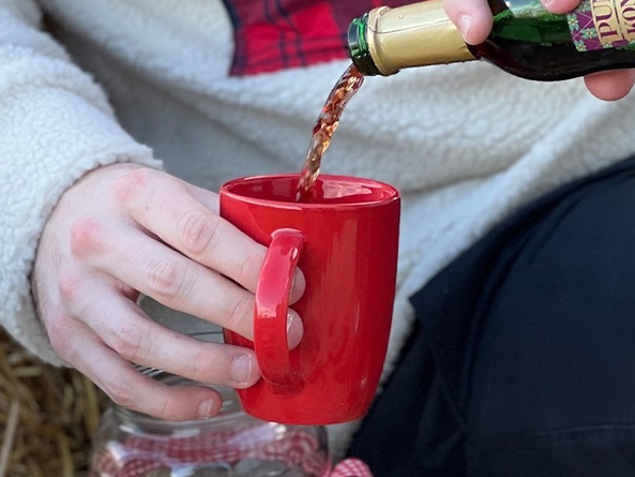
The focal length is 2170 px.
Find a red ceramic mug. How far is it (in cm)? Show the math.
Location: (329, 299)
Opposite edges: (317, 423), (321, 174)
Size in the image = √((321 - 317)² + (423 - 174)²) = 249 px
Physical size ≈ 10.4 cm
Distance = focal length · physical size / size in the image = 2170 · 10.4 / 249 = 90.6 cm
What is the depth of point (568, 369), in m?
1.069
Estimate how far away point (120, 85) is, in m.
1.205
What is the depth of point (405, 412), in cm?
115.2
